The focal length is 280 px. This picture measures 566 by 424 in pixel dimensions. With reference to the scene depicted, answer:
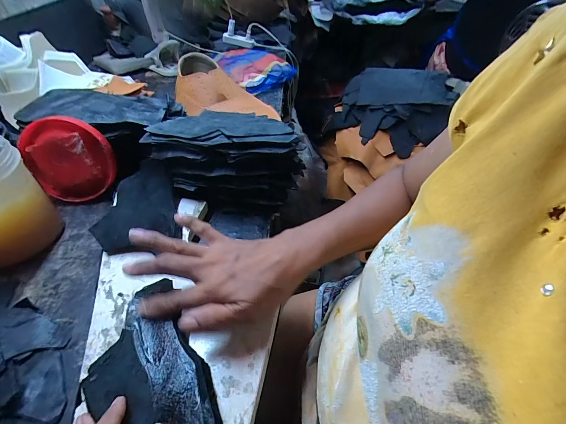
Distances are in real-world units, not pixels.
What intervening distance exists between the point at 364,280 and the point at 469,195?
0.09 meters

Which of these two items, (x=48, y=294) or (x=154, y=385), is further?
(x=48, y=294)

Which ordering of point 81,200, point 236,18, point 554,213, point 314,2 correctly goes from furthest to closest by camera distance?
point 314,2
point 236,18
point 81,200
point 554,213

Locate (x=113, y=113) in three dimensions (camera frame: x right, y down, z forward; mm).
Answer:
(-258, -151, 432)

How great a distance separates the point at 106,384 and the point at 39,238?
0.26 metres

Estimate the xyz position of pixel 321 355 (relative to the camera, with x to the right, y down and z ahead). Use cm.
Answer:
(3.6, 13.2, 26.1)

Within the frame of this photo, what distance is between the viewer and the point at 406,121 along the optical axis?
887 mm

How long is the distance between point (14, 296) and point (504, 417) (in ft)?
1.51

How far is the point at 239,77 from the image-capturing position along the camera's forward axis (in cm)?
70.9

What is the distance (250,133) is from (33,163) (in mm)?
318

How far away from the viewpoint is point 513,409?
0.12 meters

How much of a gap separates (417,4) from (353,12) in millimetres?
359

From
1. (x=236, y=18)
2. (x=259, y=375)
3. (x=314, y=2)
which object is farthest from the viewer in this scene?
(x=314, y=2)

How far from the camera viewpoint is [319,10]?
1.20 metres

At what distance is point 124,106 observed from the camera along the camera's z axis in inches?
17.32

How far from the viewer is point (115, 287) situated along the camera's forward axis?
1.031ft

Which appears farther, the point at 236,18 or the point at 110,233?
the point at 236,18

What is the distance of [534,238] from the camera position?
0.14 m

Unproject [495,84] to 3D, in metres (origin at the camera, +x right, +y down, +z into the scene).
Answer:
(0.144, -0.087, 0.192)

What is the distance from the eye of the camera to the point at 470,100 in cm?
20.9

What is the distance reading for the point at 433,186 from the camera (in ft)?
0.57

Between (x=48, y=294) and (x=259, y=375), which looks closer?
(x=259, y=375)

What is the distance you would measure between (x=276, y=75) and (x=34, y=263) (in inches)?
24.74
